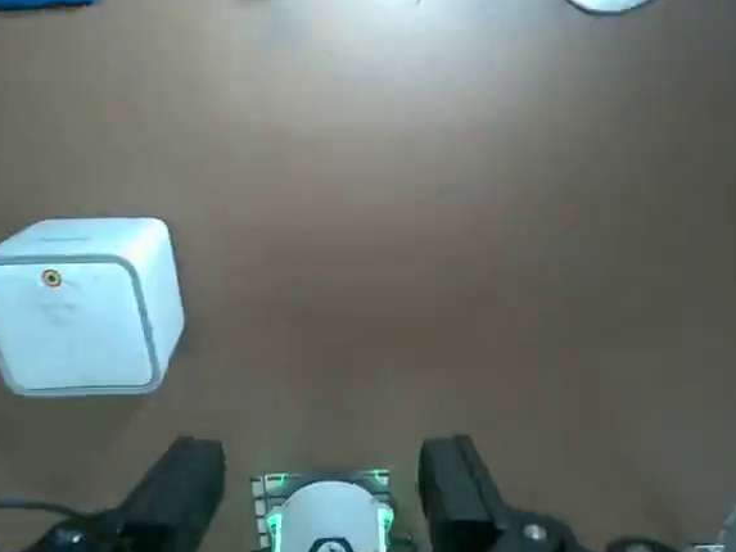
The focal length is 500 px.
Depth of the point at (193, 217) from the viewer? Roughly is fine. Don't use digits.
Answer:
fifty-three centimetres
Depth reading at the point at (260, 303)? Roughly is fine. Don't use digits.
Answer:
fifty-eight centimetres
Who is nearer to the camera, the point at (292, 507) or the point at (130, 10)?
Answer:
the point at (130, 10)
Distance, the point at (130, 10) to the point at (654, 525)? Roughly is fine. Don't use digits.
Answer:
one hundred one centimetres
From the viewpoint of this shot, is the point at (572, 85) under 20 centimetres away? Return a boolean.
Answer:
false
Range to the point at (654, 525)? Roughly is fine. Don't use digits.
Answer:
eighty-one centimetres
